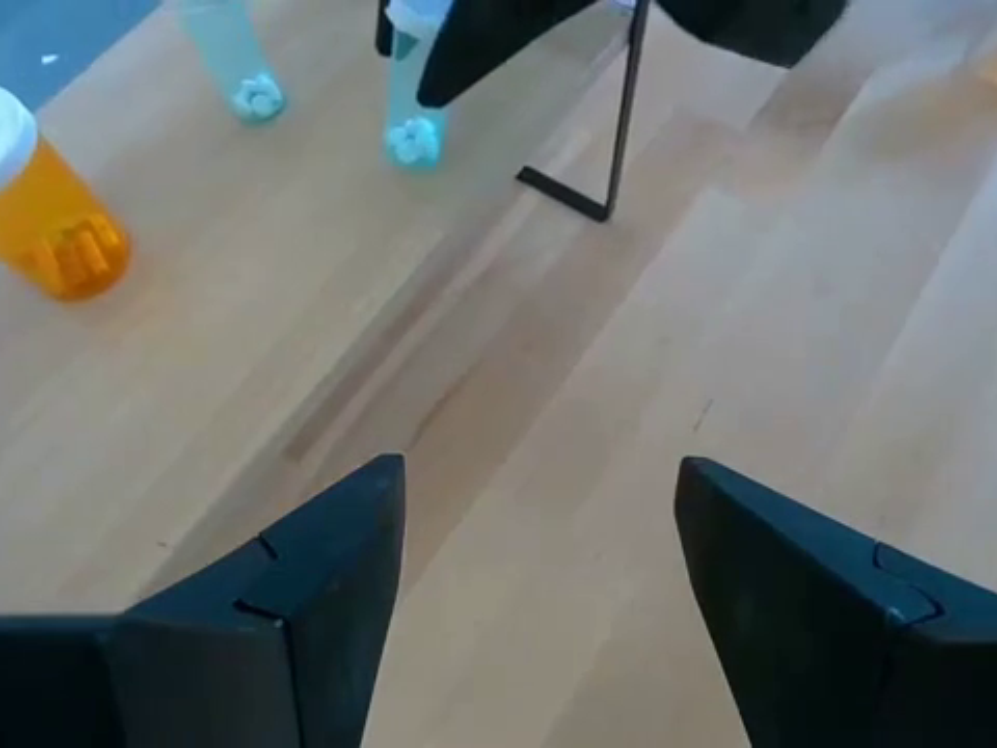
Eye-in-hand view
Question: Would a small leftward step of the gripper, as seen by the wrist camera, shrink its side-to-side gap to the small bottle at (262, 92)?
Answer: yes

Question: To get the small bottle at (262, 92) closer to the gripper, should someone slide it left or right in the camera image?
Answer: right

